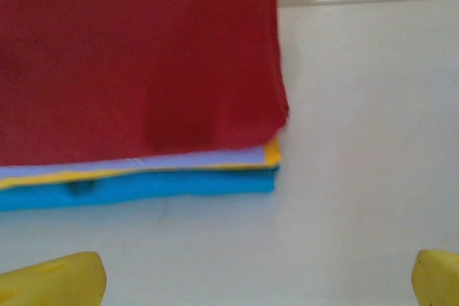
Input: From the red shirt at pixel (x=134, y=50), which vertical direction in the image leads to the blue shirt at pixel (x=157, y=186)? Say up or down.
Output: down
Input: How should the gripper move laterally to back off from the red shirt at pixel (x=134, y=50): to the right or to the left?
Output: right
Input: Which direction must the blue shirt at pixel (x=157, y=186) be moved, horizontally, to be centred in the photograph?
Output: right
